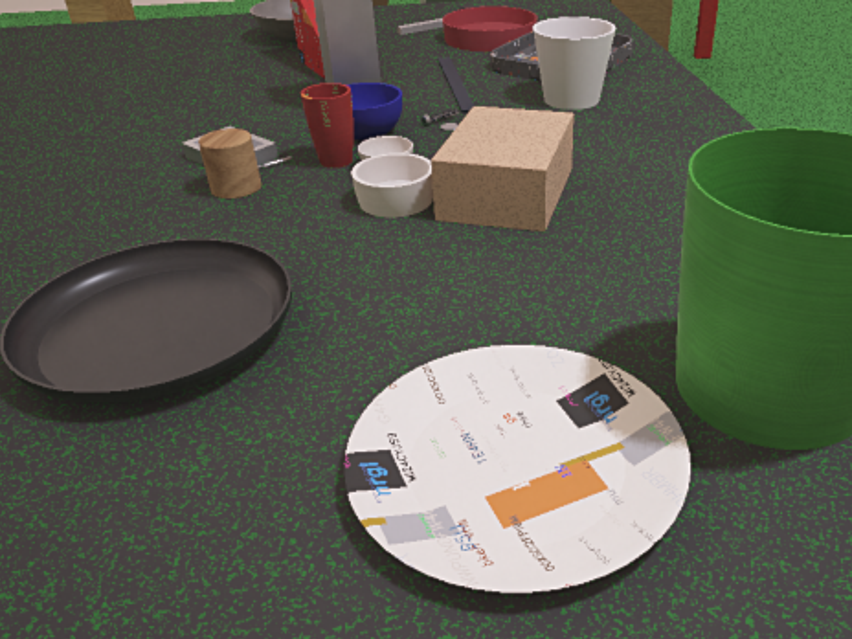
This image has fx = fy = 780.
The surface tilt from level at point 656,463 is 19°.
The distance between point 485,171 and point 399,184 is 3 in.
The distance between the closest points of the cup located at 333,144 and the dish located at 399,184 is 2 in.
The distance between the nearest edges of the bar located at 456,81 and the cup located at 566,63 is 3 in.
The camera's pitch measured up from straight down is 56°.
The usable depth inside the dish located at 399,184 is 1 in.
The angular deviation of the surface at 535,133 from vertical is 90°.
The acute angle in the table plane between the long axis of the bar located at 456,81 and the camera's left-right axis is 83°.
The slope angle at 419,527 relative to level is 19°.
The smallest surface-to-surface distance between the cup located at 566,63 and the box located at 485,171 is 6 in.
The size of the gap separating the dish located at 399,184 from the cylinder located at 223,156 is 4 in.
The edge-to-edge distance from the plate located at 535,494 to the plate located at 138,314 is 4 in.
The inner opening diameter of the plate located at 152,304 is 7 in.
